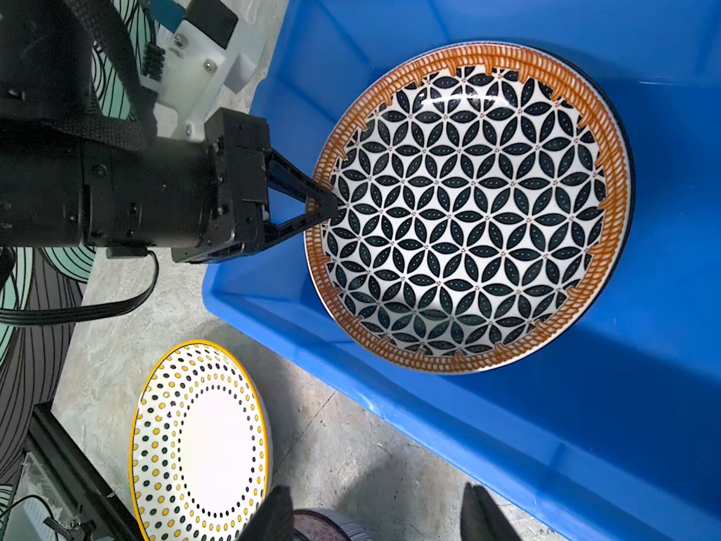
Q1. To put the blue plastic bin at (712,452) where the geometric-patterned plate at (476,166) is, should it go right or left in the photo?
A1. left

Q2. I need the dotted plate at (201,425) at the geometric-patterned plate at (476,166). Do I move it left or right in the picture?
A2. right

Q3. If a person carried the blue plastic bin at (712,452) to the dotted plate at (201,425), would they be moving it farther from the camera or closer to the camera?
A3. farther

